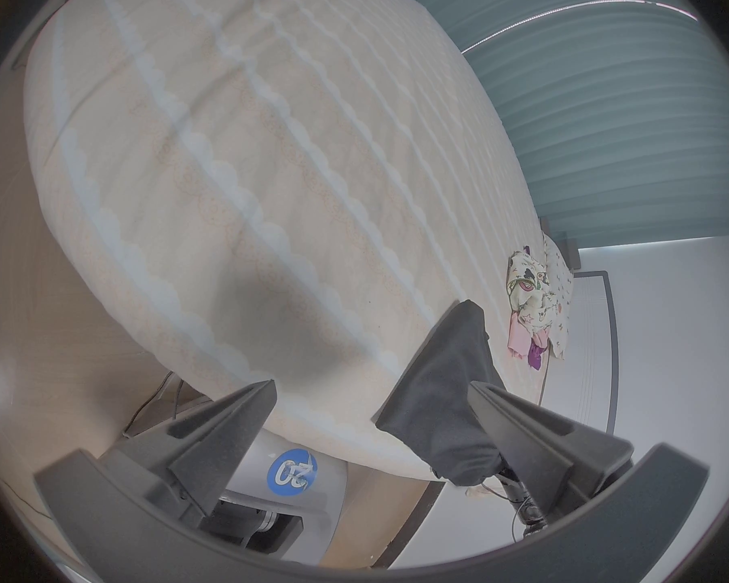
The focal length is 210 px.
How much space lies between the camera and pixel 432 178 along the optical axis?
256 millimetres

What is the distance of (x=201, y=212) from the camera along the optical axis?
10.2 cm

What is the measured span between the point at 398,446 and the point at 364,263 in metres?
0.204

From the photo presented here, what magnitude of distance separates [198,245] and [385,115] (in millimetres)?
246

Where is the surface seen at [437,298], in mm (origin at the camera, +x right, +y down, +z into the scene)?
(89, 9, 250)

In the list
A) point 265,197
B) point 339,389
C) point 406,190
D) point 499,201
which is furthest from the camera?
point 499,201

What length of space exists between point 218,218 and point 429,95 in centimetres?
41.0

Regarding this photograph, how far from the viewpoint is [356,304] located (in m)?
0.173

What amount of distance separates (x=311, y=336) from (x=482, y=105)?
0.960 meters

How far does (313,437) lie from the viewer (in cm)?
15.6

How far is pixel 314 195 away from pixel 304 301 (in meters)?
0.081

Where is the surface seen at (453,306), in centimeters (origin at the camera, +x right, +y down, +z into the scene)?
(12.0, 2.1, 27.4)

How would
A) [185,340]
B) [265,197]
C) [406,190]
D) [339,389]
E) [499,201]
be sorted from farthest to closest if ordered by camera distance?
1. [499,201]
2. [406,190]
3. [339,389]
4. [265,197]
5. [185,340]

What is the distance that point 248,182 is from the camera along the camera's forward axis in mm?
119

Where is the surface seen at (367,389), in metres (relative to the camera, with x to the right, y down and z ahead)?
(0.002, 0.087, 0.177)

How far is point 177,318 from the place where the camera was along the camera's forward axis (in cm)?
9.6

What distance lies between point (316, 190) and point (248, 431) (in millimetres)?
158

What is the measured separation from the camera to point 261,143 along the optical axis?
122mm

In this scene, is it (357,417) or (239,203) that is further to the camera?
(357,417)

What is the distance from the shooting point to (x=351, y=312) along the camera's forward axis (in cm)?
17.0

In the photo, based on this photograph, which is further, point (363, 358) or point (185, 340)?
point (363, 358)

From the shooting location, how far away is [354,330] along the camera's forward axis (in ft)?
0.560
